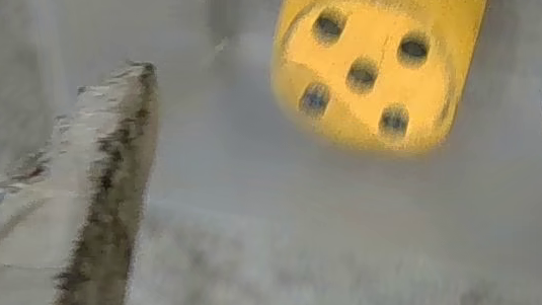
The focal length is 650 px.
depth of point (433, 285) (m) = 0.263
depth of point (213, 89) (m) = 0.254
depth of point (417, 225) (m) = 0.251
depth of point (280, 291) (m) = 0.294
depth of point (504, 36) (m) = 0.204
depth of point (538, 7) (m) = 0.196
